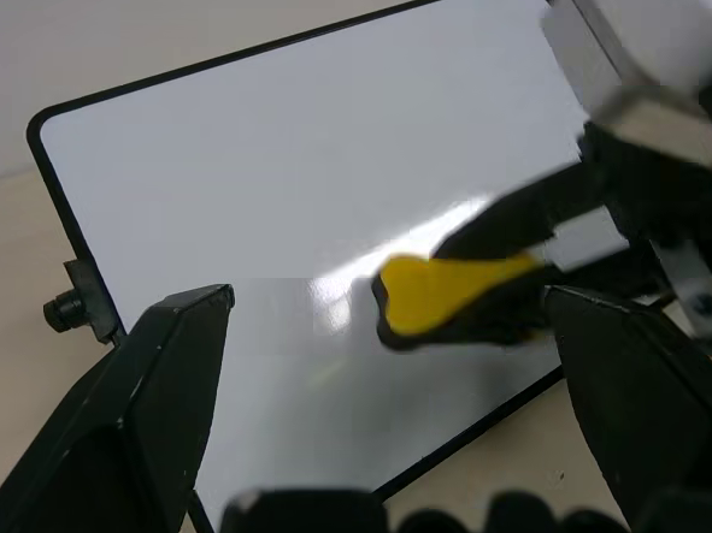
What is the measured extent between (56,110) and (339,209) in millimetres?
127

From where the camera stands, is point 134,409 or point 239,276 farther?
point 239,276

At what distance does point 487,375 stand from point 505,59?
0.170 metres

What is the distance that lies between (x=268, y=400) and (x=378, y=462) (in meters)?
0.047

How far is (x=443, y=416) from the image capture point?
0.611ft

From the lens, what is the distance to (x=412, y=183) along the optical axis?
218 millimetres

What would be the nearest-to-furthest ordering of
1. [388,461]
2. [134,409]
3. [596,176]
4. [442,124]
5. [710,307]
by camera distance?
[134,409], [710,307], [596,176], [388,461], [442,124]

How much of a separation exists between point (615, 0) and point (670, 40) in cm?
1.2

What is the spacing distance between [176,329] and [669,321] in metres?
0.079

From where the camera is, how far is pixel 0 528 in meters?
0.052

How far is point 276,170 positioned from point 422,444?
0.421ft

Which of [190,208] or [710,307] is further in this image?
[190,208]

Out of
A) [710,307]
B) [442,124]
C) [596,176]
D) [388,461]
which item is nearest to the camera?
[710,307]

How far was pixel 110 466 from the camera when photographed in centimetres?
6.1

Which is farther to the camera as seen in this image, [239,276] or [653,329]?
[239,276]

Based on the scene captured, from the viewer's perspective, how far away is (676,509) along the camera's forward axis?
54mm

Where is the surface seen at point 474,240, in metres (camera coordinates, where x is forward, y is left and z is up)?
(0.179, -0.044, 0.010)

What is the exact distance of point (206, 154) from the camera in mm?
205

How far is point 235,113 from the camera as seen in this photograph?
0.704 feet

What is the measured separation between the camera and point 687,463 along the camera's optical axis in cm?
6.5

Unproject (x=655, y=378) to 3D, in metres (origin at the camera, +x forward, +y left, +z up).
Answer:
(0.071, -0.045, -0.017)

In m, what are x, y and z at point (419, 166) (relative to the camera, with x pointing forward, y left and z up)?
(0.222, -0.030, 0.047)

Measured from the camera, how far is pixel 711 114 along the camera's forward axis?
82 millimetres
